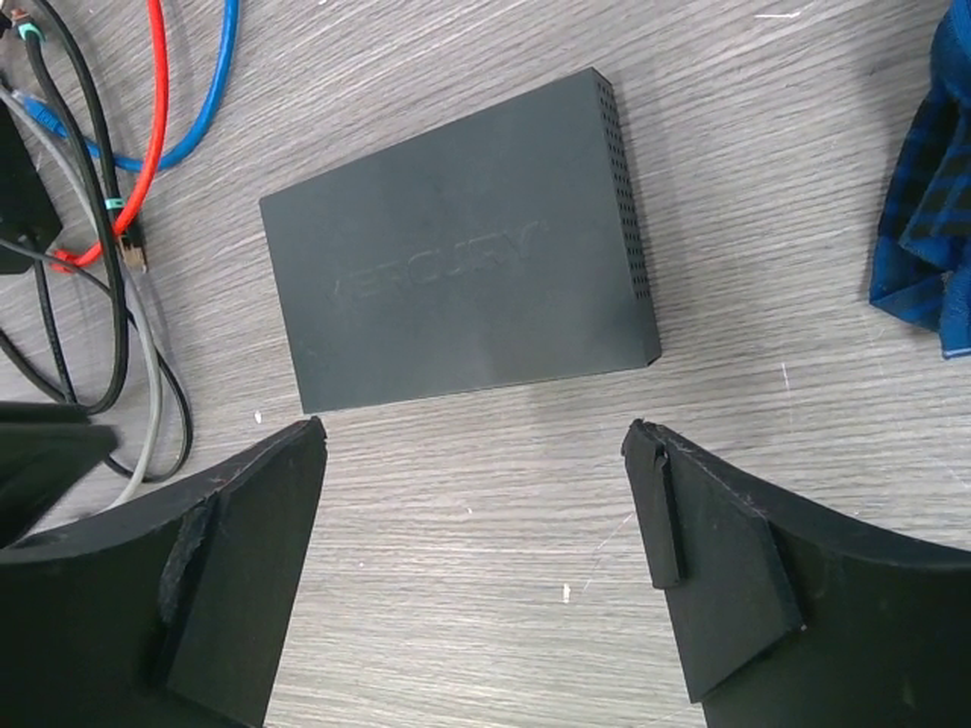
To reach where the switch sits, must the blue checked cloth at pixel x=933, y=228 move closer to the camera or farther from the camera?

farther

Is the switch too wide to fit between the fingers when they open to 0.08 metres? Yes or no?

yes

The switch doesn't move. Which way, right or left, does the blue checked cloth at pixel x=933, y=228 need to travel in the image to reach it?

left

